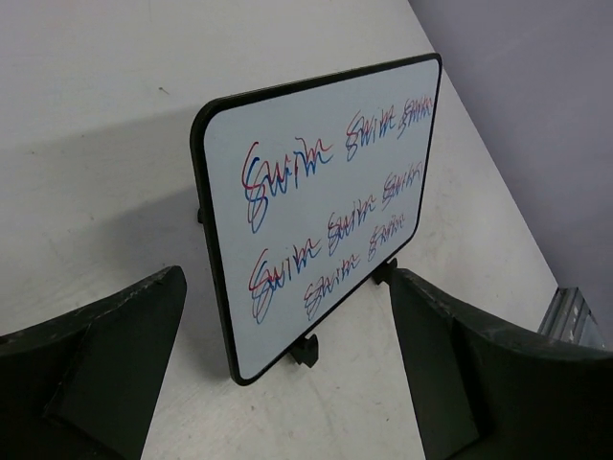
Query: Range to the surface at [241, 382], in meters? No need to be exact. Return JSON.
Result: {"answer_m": 0.28}
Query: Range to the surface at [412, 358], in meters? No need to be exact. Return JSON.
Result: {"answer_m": 0.12}
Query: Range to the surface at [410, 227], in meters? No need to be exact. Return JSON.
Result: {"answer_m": 0.45}
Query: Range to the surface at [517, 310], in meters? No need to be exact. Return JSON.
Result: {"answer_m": 0.62}
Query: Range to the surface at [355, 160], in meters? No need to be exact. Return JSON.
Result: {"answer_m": 0.30}
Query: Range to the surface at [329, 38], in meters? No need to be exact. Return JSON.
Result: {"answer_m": 0.53}
